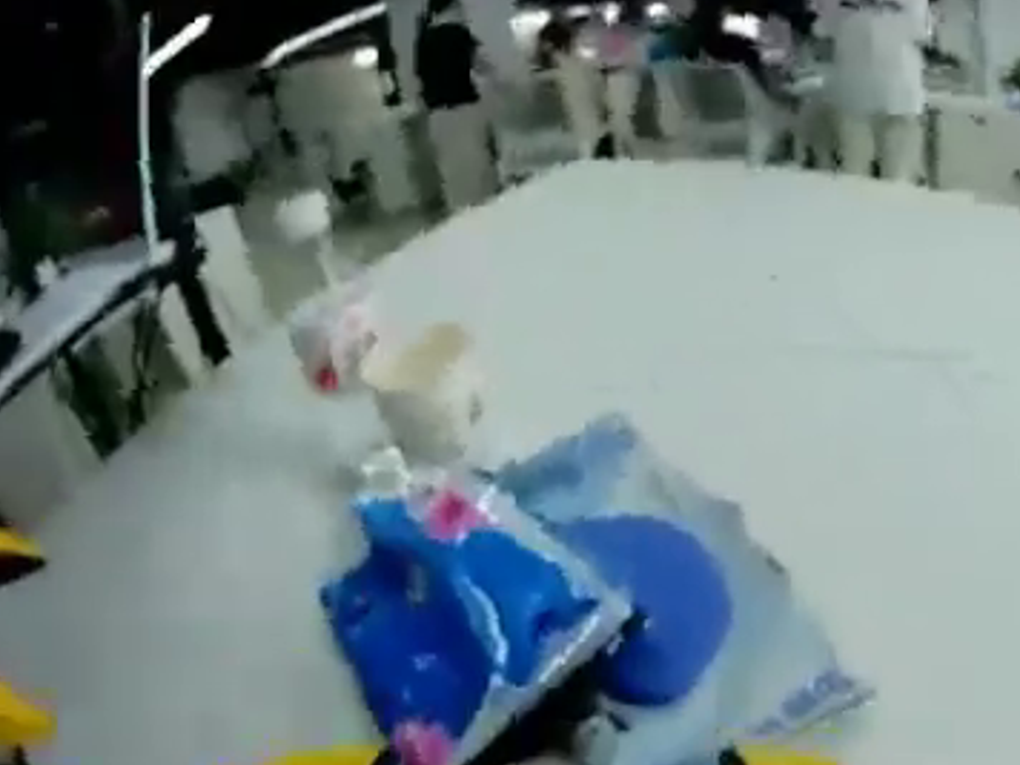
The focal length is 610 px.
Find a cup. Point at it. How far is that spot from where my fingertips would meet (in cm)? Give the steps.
Where the fingertips would meet: pixel (595, 708), depth: about 12.8 cm
Cup: pixel (422, 385), depth: about 31.3 cm
Ahead = object depth - fingertip depth = 31.3 - 12.8 = 18.5 cm
Right of the fingertips: about -7.6 cm
Down from the fingertips: about -9.5 cm
Straight-line distance = sqrt(ahead^2 + right^2 + down^2) = sqrt(18.5^2 + (-7.6)^2 + (-9.5)^2) = 22.1 cm
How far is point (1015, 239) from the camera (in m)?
0.574
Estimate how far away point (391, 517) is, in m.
0.270
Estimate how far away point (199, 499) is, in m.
0.416
